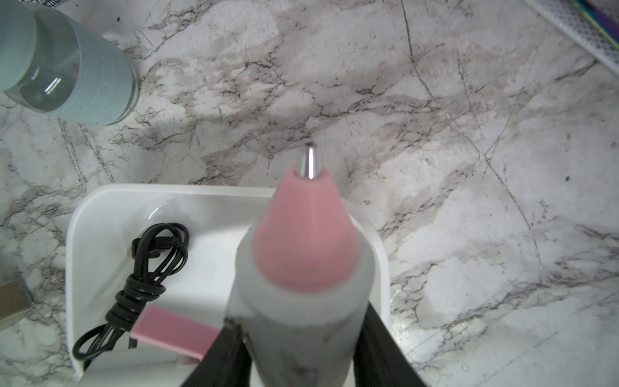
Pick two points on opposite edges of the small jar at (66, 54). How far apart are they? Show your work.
Actual size ≈ 7.5 cm
Edges: (50, 114), (76, 22)
Size in the image = √((76 - 50)² + (114 - 22)²) = 96 px
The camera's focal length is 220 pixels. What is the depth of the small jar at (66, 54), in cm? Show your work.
Depth = focal length × actual size / size in the image = 220 × 7.5 / 96 = 17.2 cm
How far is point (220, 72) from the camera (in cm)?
21.7
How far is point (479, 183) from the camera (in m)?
0.181
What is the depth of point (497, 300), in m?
0.180
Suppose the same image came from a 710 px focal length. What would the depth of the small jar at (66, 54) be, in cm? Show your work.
Depth = focal length × actual size / size in the image = 710 × 7.5 / 96 = 55.5 cm
